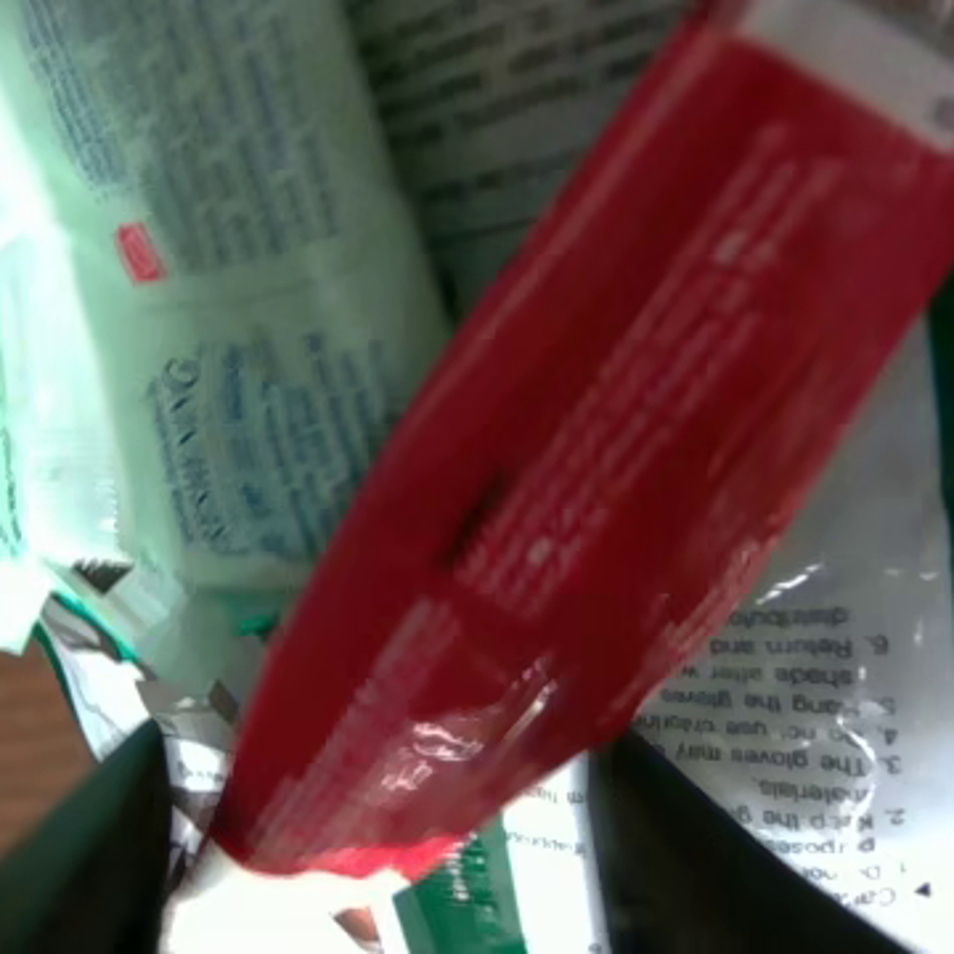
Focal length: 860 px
Euclidean distance, fingertips → the red packet at pixel <629, 414>? [m] 0.056 metres.
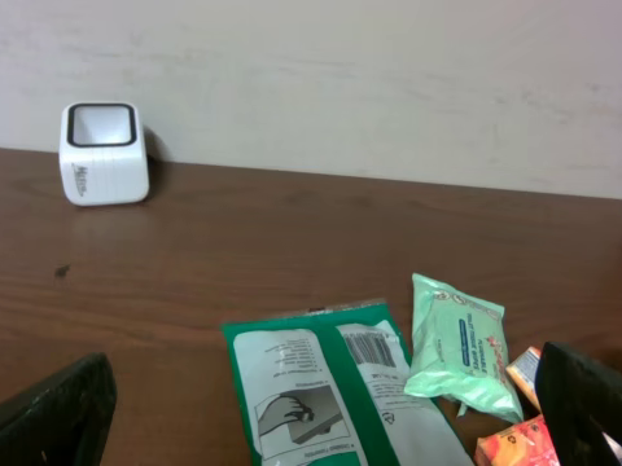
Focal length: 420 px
Euclidean distance, fingertips → the package at pixel <459, 361>? [m] 0.212 metres.
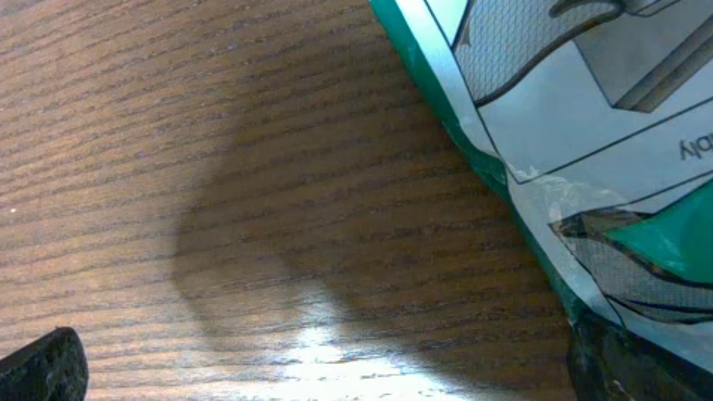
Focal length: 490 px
Euclidean distance, fingertips → the package? [m] 0.075 metres.
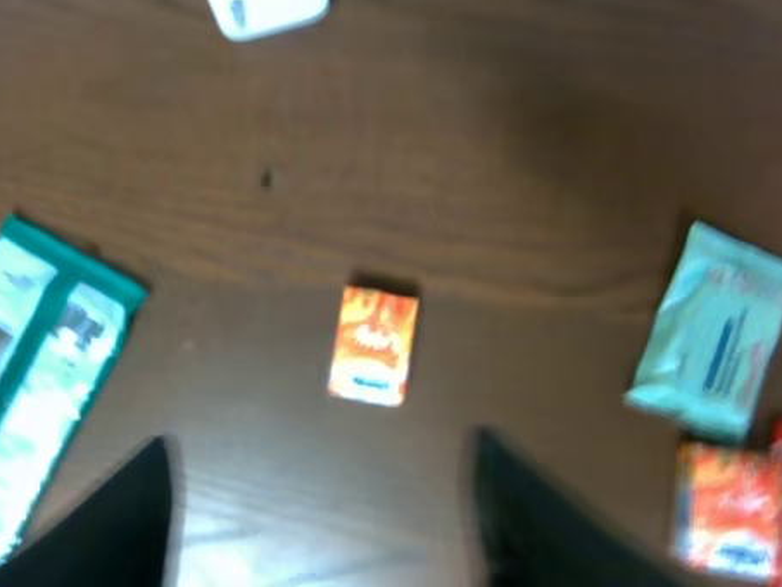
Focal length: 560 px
Euclidean distance, fingertips → the packet at pixel <727, 480>? [m] 0.390 metres.
